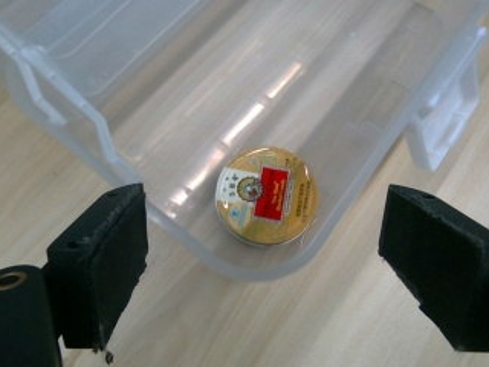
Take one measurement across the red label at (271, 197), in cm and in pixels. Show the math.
True span ≈ 3.6 cm
Edge pixels: (267, 218), (277, 168)
Span in pixels = sqrt((277 - 267)^2 + (218 - 168)^2) = 51 px
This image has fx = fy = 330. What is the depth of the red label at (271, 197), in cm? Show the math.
Depth = focal length * true span / span in pixels = 330 * 3.6 / 51 = 23.3 cm
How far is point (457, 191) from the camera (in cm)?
25.2
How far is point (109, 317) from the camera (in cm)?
7.2
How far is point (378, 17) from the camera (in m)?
0.311
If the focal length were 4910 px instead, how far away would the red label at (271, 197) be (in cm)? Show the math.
Depth = focal length * true span / span in pixels = 4910 * 3.6 / 51 = 346.6 cm
